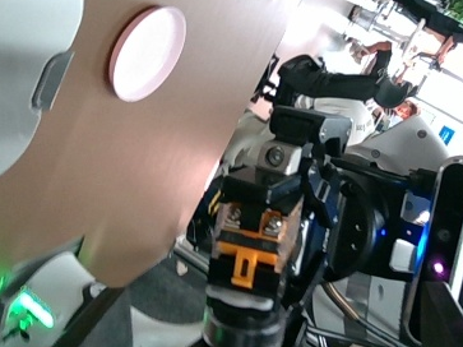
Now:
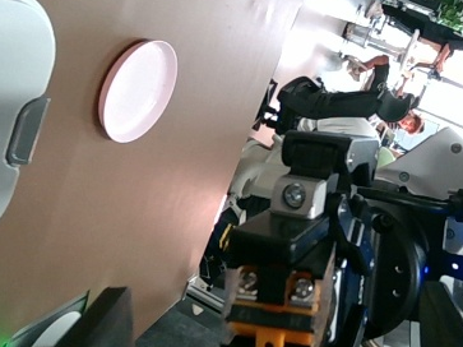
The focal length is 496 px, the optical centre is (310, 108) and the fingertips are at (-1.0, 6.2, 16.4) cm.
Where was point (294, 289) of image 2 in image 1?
[267, 223]
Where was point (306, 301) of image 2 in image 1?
[275, 232]
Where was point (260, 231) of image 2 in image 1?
[247, 179]
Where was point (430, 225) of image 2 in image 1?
[391, 196]
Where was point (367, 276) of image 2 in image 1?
[331, 229]
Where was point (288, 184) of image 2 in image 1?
[272, 147]
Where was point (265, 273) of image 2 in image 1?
[247, 209]
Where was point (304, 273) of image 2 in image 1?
[276, 212]
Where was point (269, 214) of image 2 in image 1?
[255, 169]
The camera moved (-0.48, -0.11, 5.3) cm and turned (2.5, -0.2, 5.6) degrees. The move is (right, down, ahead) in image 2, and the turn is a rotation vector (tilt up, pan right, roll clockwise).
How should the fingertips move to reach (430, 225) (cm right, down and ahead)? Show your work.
Match in image 1: (391, 196)
Lens distortion: small
With the camera's turn undone = (391, 196) rotated by (-2.5, 0.2, -5.6) degrees = (403, 210)
Parallax in x = 403 - 430 = -27 px
Pixels from centre = 403 - 310 = 93 px
Depth = (focal length * move right - pixels from centre * move ahead) / parallax = (496 * (-0.48) - 93 * 5.3) / (-27) = (-238.08 - 492.9) / (-27) = -730.98 / (-27) = 27.1 cm
Right of the camera = (x - centre x) * depth / focal length = (430 - 310) * 27.1 / 496 = 6.6 cm
Down from the camera = (y - centre y) * depth / focal length = (225 - 108) * 27.1 / 496 = 6.4 cm
Offset = (right, down, depth) - fingertips = (6.6, 6.4, 27.1) - (-1.0, 6.2, 16.4) = (7.6, 0.2, 10.7) cm
Is that point where the fingertips would close? no
